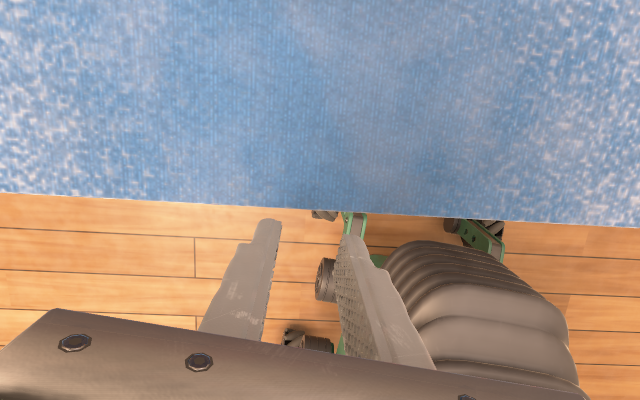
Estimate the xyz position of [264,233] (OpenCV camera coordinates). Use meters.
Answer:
(-0.024, 0.015, 0.157)

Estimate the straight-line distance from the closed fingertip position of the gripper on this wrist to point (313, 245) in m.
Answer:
0.813

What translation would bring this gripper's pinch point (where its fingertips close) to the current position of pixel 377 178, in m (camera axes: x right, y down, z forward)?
(0.040, -0.037, 0.025)

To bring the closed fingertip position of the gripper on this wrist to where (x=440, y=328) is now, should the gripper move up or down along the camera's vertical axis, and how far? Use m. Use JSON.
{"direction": "down", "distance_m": 0.137}

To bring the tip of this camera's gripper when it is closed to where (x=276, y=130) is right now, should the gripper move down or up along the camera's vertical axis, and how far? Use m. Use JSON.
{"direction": "up", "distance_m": 0.063}

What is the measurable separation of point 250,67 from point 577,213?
212 millimetres

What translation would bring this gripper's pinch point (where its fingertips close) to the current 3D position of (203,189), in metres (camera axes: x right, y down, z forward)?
(-0.060, -0.031, 0.022)

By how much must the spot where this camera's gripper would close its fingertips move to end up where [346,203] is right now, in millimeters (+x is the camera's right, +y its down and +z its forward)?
(22, -23, 28)

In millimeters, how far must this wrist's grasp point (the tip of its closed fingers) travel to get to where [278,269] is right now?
845

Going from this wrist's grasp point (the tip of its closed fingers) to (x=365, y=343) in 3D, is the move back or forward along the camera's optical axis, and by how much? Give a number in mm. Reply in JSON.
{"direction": "back", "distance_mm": 77}

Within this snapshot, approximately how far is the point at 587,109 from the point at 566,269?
104.4 cm

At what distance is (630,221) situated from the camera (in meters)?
0.223

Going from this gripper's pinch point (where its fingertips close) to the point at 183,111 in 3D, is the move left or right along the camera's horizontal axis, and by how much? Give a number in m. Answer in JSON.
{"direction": "left", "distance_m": 0.068}

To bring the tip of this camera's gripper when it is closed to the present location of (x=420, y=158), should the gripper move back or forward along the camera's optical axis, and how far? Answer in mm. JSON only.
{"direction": "forward", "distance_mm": 23}

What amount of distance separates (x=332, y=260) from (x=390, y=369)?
67.9 cm

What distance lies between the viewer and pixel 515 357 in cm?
45.7

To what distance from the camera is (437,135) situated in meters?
0.204

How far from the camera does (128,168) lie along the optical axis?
20.1 centimetres

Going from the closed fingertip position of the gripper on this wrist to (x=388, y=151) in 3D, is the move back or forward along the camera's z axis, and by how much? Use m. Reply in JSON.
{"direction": "forward", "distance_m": 0.021}

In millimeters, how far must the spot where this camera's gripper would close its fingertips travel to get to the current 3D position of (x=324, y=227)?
796
